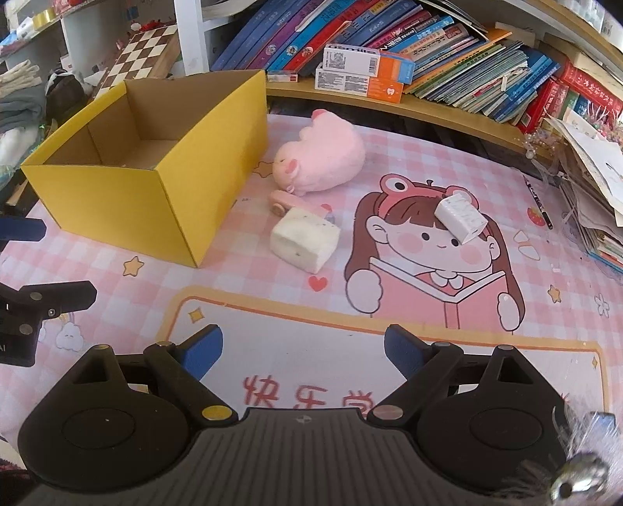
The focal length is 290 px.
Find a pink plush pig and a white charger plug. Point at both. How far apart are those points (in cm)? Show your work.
Pink plush pig: pixel (319, 157), depth: about 28.9 cm
White charger plug: pixel (461, 217), depth: about 28.2 cm
Difference across the image: about 16.7 cm
Depth difference = 28.9 - 28.2 = 0.7 cm
Total distance = sqrt(difference across the image^2 + depth difference^2) = sqrt(16.7^2 + 0.7^2) = 16.7 cm
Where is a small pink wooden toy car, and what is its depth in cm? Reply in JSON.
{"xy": [290, 202], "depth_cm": 28.9}
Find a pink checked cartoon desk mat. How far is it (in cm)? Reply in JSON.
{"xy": [272, 280], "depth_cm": 26.3}
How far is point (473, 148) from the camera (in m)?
0.528
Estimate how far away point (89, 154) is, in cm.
31.0
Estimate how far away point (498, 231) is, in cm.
30.9
